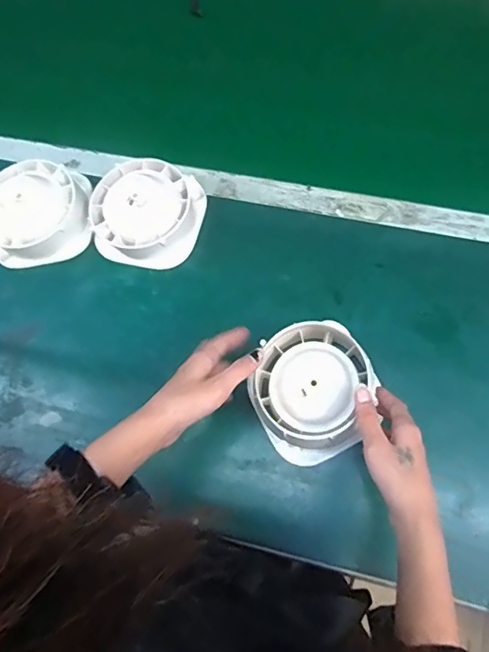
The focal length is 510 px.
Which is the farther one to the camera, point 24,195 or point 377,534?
point 24,195

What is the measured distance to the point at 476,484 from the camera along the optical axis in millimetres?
544

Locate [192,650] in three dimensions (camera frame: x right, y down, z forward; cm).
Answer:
(-1.8, 11.8, 20.8)

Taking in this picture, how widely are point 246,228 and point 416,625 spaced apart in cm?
45.7

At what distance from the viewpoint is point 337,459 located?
22.73 inches

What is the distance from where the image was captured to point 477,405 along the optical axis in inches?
21.77

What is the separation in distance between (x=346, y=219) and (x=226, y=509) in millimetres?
376

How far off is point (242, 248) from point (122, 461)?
1.028 feet

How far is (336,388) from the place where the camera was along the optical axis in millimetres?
529

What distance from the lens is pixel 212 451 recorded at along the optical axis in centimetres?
61.3

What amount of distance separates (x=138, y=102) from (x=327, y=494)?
851mm

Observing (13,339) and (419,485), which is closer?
(419,485)

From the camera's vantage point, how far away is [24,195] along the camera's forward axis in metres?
0.67

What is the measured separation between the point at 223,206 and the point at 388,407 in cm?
34.6

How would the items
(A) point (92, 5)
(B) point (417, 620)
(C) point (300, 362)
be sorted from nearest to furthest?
(B) point (417, 620) < (C) point (300, 362) < (A) point (92, 5)

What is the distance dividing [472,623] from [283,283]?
97.4 cm

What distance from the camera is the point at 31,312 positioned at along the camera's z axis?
670mm

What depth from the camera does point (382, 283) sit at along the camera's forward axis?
0.62 metres

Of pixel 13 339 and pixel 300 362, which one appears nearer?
pixel 300 362

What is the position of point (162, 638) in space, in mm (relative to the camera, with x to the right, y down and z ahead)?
(-28, 111, 204)

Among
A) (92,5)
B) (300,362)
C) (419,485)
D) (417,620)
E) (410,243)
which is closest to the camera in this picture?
(417,620)

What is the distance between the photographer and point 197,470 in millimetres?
611

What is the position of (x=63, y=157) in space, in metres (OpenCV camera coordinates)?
(-0.265, -0.252, 0.752)
